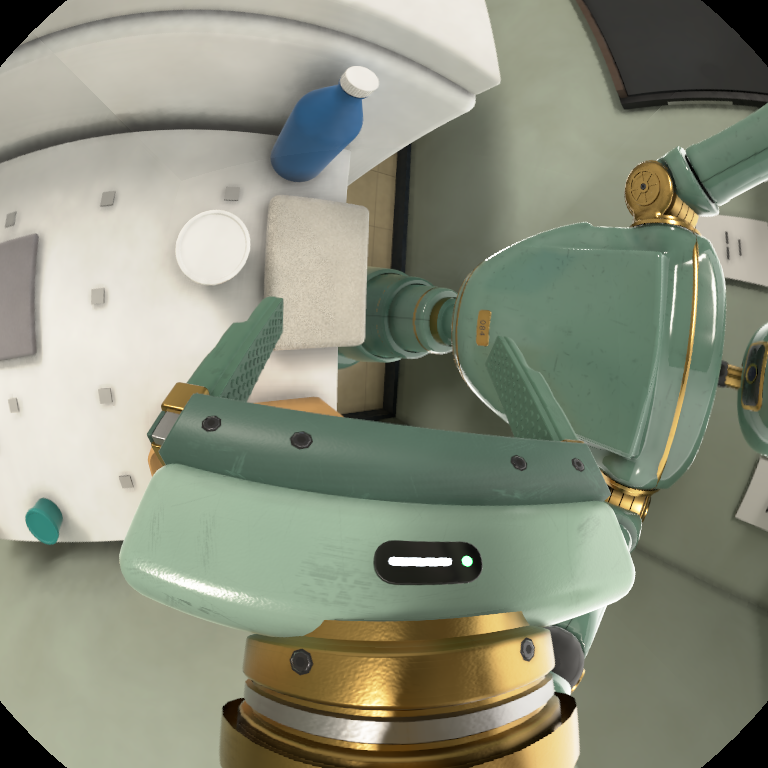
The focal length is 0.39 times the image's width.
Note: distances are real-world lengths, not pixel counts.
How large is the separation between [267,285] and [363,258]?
0.17 metres

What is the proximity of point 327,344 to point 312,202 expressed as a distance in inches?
9.58

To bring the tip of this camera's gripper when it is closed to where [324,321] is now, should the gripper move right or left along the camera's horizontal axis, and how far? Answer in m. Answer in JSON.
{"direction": "left", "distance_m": 0.102}

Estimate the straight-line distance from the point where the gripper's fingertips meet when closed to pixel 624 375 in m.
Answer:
0.34

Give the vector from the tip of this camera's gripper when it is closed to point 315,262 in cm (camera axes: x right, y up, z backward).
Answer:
(-11.4, 16.9, -29.9)

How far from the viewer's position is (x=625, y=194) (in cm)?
28.0

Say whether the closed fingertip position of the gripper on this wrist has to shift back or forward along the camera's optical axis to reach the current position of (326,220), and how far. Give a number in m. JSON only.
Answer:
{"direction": "forward", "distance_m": 0.288}

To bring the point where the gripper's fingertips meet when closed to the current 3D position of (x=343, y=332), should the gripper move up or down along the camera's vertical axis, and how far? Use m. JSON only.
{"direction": "up", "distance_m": 0.061}

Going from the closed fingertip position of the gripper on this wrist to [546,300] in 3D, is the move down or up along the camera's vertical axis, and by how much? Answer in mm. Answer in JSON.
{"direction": "up", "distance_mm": 96}

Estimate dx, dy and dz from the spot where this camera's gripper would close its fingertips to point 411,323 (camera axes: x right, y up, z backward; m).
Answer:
(0.065, 0.124, -0.584)

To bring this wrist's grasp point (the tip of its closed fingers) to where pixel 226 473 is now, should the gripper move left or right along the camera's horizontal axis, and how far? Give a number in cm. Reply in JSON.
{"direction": "left", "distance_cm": 3.4}

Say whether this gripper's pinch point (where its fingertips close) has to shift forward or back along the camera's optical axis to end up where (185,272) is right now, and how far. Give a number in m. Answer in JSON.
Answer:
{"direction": "forward", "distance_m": 0.160}

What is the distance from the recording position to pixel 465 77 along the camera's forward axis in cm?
26.0

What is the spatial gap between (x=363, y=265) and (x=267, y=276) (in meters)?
0.17

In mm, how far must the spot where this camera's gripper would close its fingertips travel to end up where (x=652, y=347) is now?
344

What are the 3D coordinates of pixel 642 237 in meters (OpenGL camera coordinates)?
(0.351, 0.199, -0.265)

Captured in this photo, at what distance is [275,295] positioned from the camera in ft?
1.41

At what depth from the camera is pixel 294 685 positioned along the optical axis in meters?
0.02

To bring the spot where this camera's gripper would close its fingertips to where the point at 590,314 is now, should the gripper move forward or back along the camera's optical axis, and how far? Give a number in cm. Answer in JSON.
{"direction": "forward", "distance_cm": 18.2}

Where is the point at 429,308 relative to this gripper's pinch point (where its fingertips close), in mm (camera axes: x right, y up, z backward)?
(106, 156, -556)
